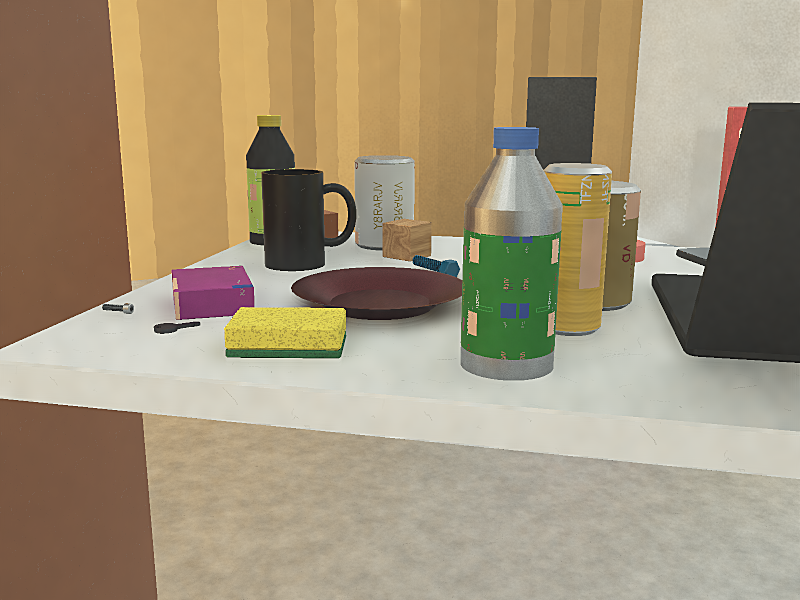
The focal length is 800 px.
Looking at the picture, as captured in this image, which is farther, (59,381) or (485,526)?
(485,526)

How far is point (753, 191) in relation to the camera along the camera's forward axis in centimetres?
47.6

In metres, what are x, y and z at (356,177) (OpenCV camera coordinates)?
(-0.053, -0.149, 0.977)

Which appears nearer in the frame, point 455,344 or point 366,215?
point 455,344

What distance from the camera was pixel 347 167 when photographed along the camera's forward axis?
4544 millimetres

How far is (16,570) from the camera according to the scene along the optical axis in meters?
0.999

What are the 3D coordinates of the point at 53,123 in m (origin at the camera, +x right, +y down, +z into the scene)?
(-0.440, -0.224, 1.016)

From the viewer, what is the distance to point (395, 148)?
4.649 m

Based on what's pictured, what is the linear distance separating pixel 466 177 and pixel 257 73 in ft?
4.671

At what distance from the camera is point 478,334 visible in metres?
0.547

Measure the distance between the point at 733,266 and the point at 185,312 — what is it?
1.421 feet

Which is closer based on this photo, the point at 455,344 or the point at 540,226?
the point at 540,226

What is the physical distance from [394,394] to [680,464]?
0.181 metres

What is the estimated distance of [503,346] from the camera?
0.540 meters

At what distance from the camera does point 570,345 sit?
0.622 metres

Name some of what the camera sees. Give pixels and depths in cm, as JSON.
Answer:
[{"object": "mug", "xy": [299, 218], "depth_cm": 85.5}, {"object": "sponge", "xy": [286, 333], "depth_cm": 58.3}]

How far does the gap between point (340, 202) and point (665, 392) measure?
4.127m

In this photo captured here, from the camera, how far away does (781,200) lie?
478 mm
